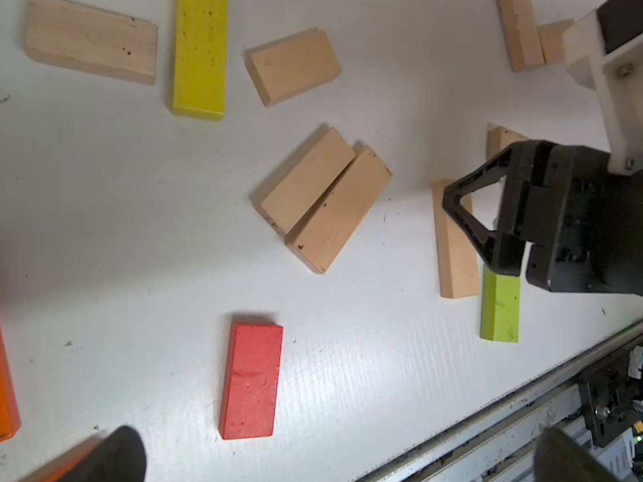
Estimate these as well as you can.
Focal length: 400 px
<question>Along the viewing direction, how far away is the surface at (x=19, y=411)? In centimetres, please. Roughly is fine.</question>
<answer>It's about 20cm away.</answer>
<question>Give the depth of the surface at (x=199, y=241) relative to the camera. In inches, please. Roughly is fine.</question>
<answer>About 9in.</answer>
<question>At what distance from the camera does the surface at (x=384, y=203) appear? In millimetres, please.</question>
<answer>It's 293mm away.</answer>
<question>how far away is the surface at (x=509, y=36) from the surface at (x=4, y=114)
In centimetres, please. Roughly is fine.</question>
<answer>About 39cm apart.</answer>
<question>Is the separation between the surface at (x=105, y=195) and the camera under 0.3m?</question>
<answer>Yep</answer>
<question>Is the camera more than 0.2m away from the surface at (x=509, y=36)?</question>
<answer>Yep</answer>
